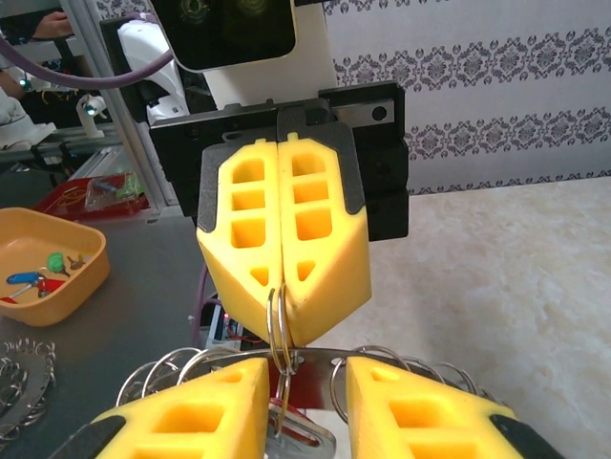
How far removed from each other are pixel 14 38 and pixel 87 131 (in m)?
0.419

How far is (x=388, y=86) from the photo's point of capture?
150 mm

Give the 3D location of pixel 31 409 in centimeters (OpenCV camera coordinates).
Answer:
(-31.7, 20.4, 43.1)

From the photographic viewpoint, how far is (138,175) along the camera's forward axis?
2.353ft

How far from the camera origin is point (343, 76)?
0.631 m

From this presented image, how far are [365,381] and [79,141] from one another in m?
1.249

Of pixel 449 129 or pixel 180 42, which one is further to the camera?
pixel 449 129

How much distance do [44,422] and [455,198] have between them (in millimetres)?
680

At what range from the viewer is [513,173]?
2.454 feet

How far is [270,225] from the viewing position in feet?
0.355

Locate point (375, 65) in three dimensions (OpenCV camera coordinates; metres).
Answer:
(0.117, -0.280, 0.622)

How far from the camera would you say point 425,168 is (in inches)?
29.20

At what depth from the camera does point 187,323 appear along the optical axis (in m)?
0.516

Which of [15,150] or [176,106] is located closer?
[176,106]

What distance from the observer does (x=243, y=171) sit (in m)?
0.124

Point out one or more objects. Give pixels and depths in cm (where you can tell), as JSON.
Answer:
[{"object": "key", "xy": [315, 446]}, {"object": "orange tray", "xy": [81, 277], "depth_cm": 54.2}, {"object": "keyring", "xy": [282, 320]}]

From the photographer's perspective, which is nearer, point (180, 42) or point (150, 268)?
point (180, 42)

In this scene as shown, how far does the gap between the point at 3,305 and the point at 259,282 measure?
567mm
